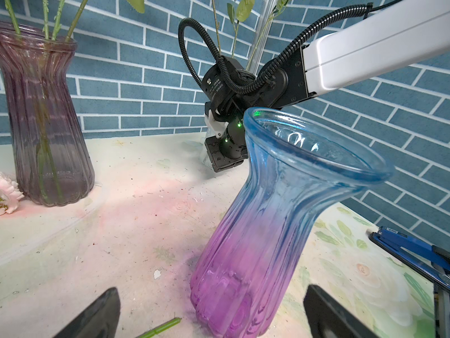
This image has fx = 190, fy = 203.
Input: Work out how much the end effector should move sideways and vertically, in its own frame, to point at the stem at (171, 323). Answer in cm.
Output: 4.8 left, then 14.9 down
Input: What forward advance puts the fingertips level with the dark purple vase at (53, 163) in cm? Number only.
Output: 19.7
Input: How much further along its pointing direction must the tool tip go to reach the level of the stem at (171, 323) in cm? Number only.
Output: 6.4
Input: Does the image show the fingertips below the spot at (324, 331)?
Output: no
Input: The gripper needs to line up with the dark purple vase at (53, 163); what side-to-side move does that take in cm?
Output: 23.5 left
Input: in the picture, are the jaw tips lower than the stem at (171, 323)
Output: no
